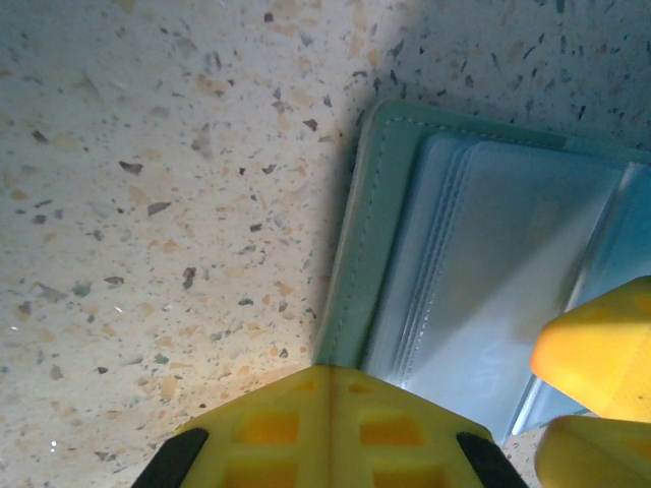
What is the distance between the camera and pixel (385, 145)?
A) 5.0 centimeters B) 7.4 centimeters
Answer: B) 7.4 centimeters
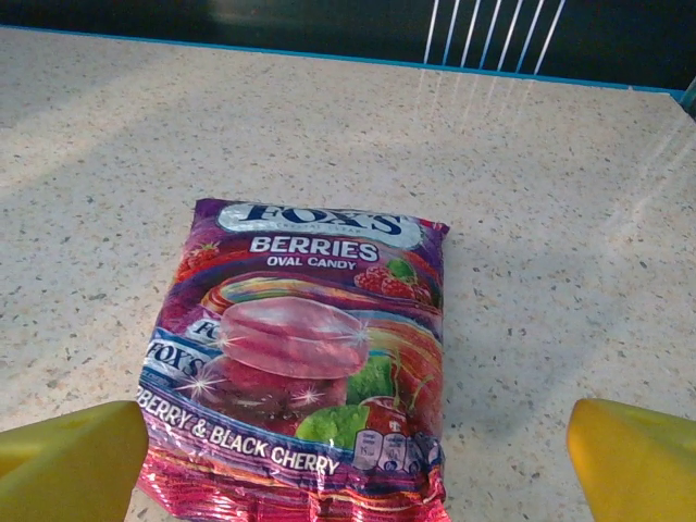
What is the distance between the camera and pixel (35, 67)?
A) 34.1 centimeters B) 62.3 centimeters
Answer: A) 34.1 centimeters
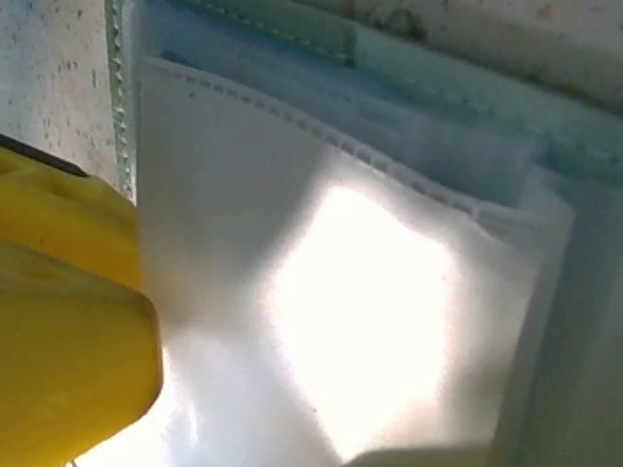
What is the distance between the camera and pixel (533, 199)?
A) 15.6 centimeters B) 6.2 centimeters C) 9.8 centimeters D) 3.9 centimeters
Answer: B) 6.2 centimeters
